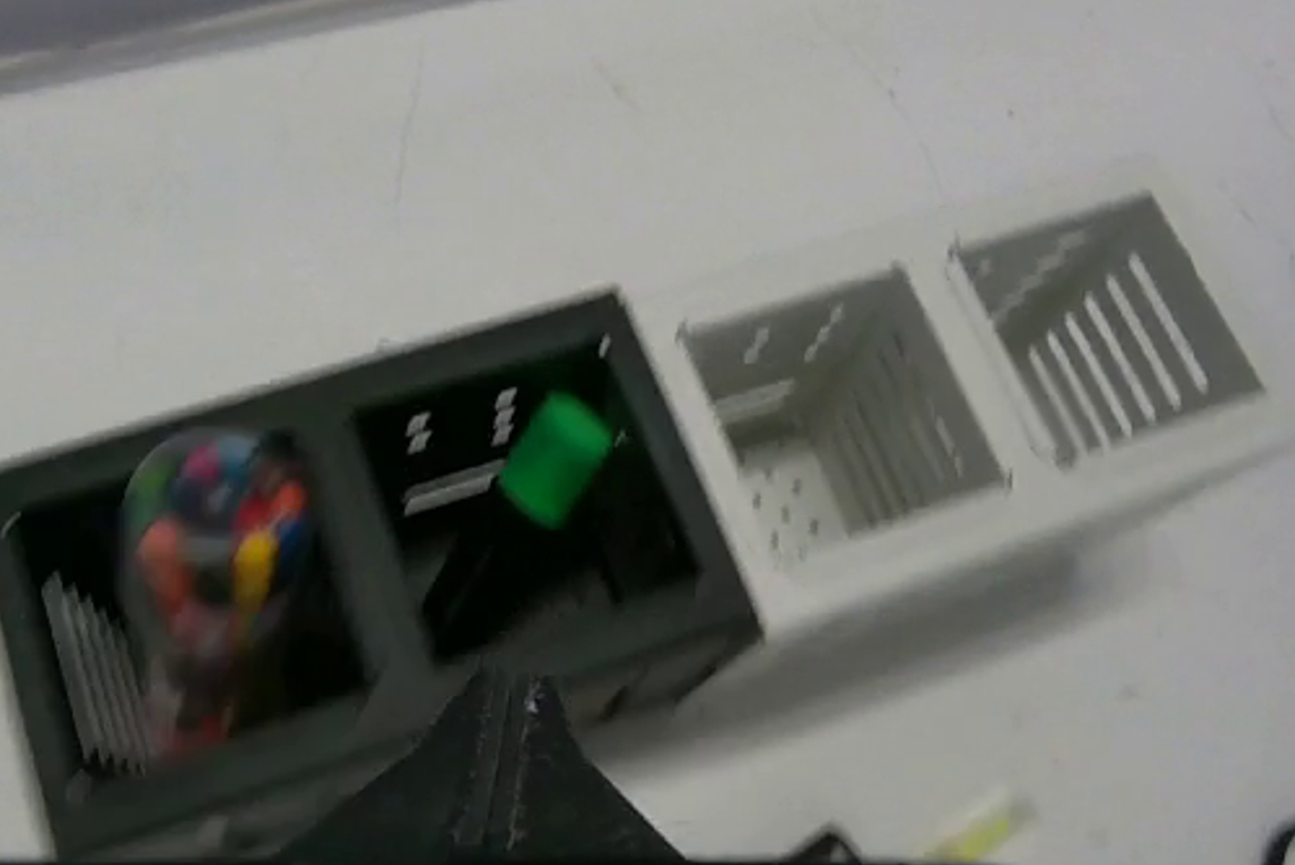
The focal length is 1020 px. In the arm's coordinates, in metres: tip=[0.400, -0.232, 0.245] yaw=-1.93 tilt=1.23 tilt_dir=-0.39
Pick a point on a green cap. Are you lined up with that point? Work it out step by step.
Green cap: at (561, 448)
Where the gripper would land if it went straight down: (482, 845)
Offset right in the picture: about 0.018 m
Offset up in the picture: about 0.105 m
Picture right, in the arm's axes = (cos(yaw), sin(yaw)) = (cos(-1.93), sin(-1.93)) = (-0.352, -0.936)
Picture up, in the arm's axes = (-sin(yaw), cos(yaw)) = (0.936, -0.352)
Move = offset right * picture right + offset up * picture up = 0.018 * (-0.352, -0.936) + 0.105 * (0.936, -0.352) = (0.092, -0.054) m
Goal = tip + move = (0.400, -0.232) + (0.092, -0.054) = (0.492, -0.286) m
Length of the move = sqrt(0.092^2 + (-0.054)^2) = 0.107 m
Lined up (within 0.02 m)? 0.107 >= 0.02, so no
